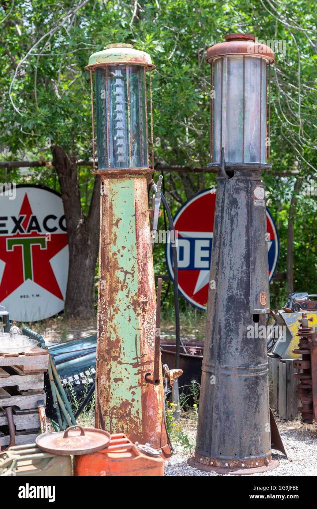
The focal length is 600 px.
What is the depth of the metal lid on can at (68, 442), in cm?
308.2
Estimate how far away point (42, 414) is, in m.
3.893
